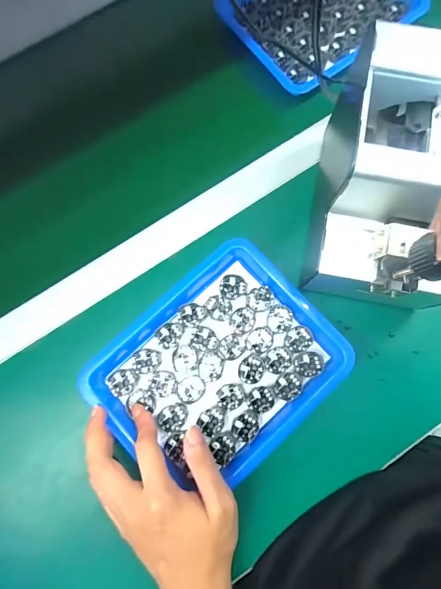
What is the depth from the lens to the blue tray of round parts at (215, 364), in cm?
33.8
